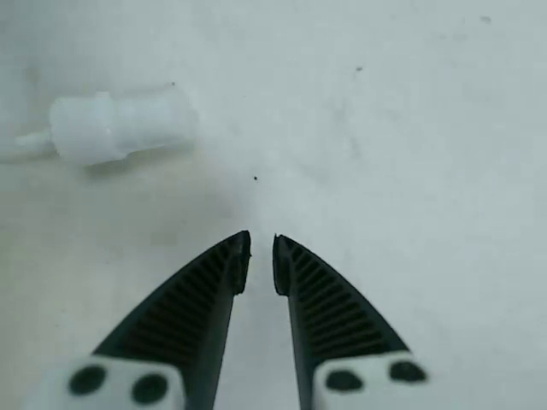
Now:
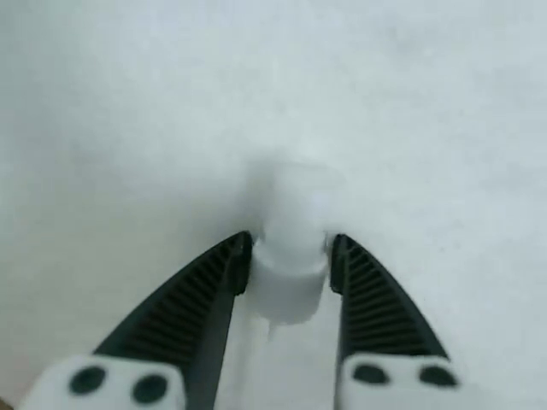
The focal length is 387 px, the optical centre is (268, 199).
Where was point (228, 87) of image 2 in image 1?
out of view
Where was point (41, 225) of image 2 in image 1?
out of view
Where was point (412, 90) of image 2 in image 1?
out of view
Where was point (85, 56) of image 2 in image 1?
out of view
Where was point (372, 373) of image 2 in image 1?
on the gripper
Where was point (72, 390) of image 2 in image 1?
on the gripper
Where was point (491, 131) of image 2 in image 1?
out of view
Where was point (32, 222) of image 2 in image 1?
out of view
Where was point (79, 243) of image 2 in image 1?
out of view
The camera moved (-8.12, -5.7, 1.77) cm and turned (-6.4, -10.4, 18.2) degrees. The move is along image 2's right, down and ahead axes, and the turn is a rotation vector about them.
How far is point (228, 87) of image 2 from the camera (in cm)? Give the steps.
In image 1: out of view, so can't triangulate
Depth by eye ≈ 10.2 cm
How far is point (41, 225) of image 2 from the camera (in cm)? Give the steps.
In image 1: out of view, so can't triangulate
Depth by eye ≈ 12.7 cm
